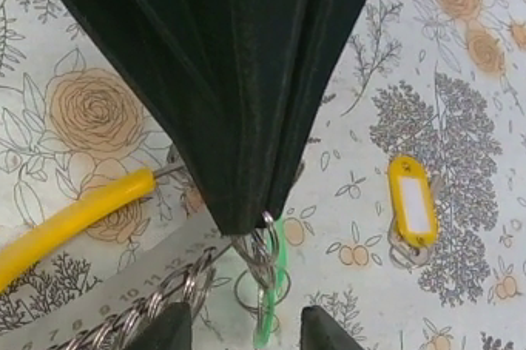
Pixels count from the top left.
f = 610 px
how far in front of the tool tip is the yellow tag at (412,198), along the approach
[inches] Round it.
5

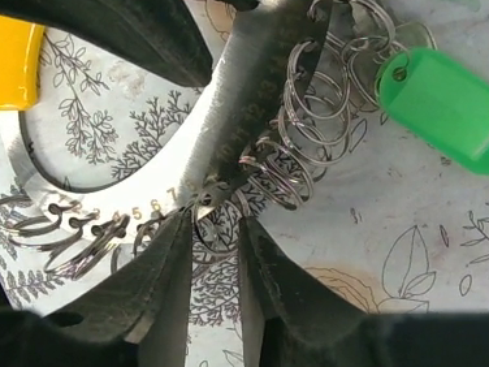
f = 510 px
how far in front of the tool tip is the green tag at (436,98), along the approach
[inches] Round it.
1

